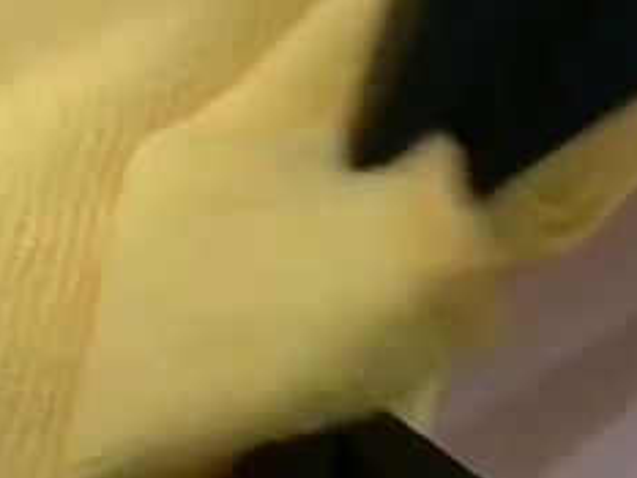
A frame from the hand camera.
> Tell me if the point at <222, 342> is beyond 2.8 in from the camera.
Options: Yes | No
Yes
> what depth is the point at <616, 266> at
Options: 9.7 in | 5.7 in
5.7 in
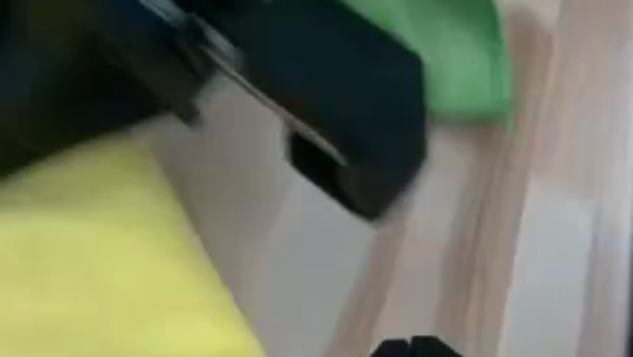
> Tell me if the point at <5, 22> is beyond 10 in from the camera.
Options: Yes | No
No
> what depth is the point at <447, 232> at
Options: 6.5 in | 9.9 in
9.9 in
